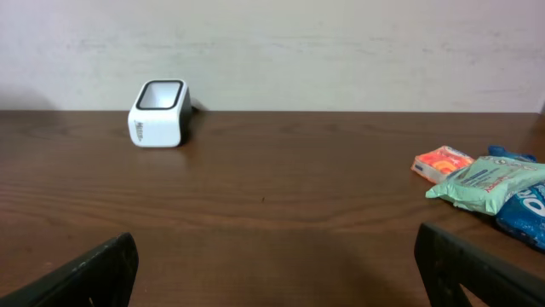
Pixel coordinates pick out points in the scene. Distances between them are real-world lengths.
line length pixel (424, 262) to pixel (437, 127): 540 millimeters
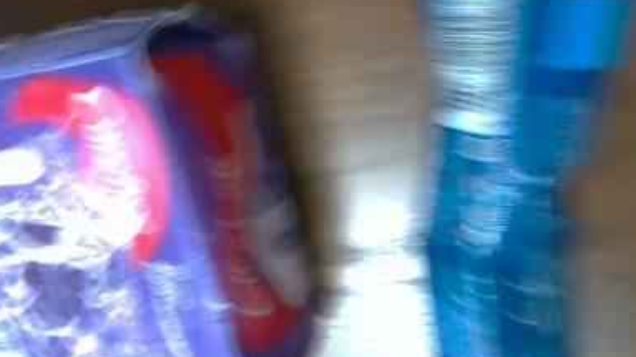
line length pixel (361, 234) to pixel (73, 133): 100 millimeters
